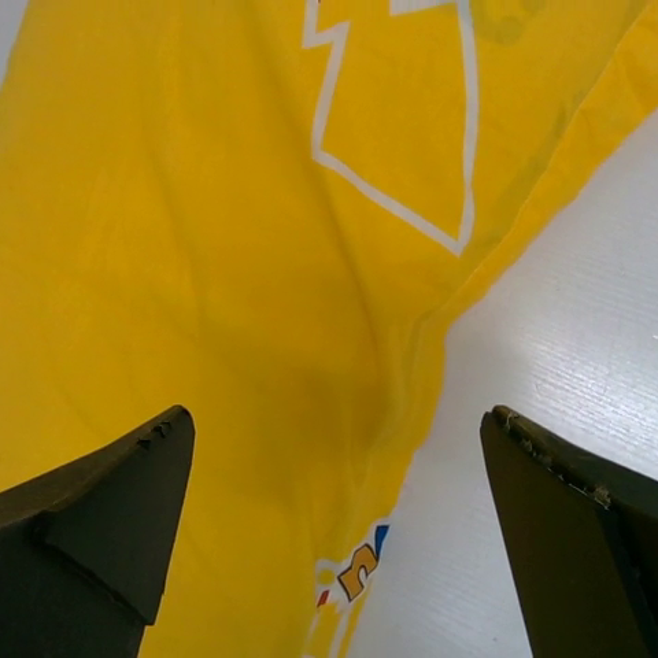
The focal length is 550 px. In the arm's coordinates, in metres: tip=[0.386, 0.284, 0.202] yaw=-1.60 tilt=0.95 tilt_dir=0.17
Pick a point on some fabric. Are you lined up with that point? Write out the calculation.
Fabric: at (229, 211)
Spot straight below the gripper: (412, 392)
Gap right in the picture: about -0.093 m
Gap up in the picture: about 0.099 m
Picture right, in the arm's axes = (cos(yaw), sin(yaw)) = (cos(-1.60), sin(-1.60)) = (-0.029, -1.000)
Picture up, in the arm's axes = (-sin(yaw), cos(yaw)) = (1.000, -0.029)
Move = gap right * picture right + gap up * picture up = -0.093 * (-0.029, -1.000) + 0.099 * (1.000, -0.029) = (0.102, 0.090) m
Goal = tip + move = (0.386, 0.284) + (0.102, 0.090) = (0.488, 0.374) m
Distance to move = sqrt(0.102^2 + 0.090^2) = 0.136 m
Lined up (within 0.02 m)? 0.136 >= 0.02, so no
